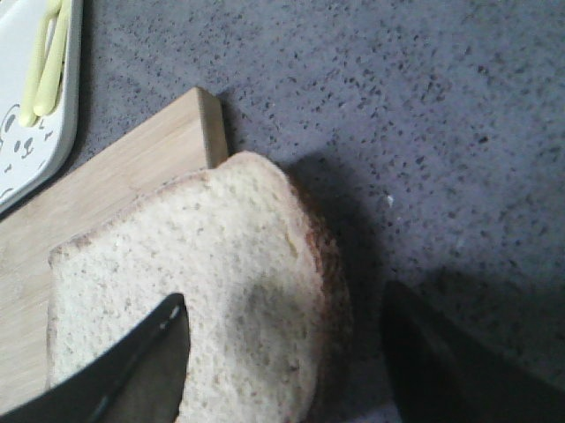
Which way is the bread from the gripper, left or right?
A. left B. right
A
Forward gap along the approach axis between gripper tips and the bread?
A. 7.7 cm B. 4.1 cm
B
